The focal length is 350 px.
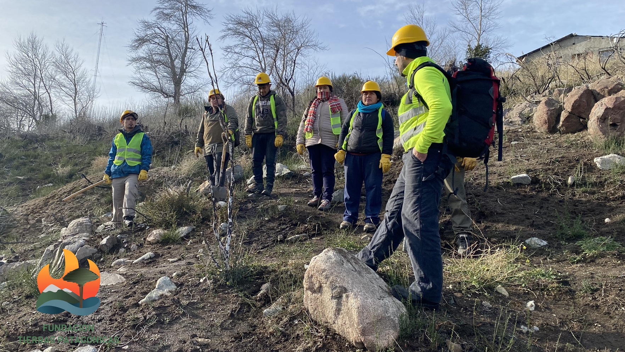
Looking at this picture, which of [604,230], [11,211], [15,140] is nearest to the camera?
[604,230]

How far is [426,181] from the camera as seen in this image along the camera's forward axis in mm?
2262

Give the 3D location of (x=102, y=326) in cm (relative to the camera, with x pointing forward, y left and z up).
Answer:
(241, 144, -103)

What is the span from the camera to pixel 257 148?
19.5 feet

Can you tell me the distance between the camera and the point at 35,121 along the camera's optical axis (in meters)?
16.3

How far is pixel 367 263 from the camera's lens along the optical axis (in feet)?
8.73

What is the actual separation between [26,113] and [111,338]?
62.4 ft

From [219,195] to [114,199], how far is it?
5.17ft

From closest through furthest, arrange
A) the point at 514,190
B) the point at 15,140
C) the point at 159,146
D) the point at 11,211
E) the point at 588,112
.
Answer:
the point at 514,190
the point at 588,112
the point at 11,211
the point at 159,146
the point at 15,140

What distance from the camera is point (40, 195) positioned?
345 inches

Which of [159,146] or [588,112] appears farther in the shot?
[159,146]

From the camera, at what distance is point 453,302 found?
244cm

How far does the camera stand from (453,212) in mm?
3783

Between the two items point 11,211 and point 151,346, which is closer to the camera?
point 151,346

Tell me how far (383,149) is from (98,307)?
3.32 m

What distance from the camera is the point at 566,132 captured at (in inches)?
235

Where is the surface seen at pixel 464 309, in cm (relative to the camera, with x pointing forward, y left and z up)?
(237, -104, -91)

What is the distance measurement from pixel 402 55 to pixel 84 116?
15.5 metres

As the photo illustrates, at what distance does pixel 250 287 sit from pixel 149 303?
2.42 feet

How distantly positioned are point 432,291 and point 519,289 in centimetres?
94

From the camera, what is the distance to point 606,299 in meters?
2.45

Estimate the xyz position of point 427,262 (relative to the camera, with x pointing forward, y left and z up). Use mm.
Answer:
(2211, -728, -547)

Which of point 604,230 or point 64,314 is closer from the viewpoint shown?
point 64,314
